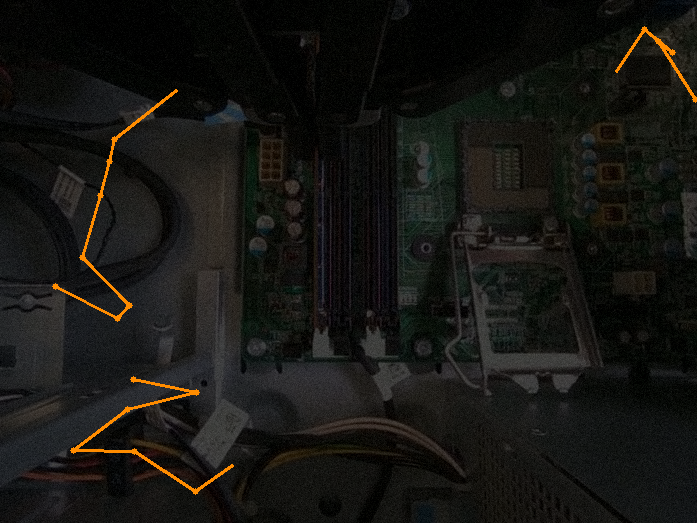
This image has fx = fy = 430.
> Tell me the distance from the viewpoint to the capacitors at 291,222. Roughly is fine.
Approx. 0.18 m
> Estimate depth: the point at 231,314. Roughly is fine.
Approx. 0.19 m
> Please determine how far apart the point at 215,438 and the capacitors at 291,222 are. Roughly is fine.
Approx. 0.09 m
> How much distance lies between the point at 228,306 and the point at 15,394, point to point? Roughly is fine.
Approx. 0.08 m
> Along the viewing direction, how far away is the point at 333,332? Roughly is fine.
Approx. 0.17 m
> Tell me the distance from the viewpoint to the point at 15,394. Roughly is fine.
Approx. 0.14 m
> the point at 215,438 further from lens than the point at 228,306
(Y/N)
N
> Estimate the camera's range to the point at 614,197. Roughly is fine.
Approx. 0.19 m
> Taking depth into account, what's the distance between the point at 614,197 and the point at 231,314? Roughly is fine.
Approx. 0.18 m
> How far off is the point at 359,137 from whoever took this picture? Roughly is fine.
Approx. 0.19 m
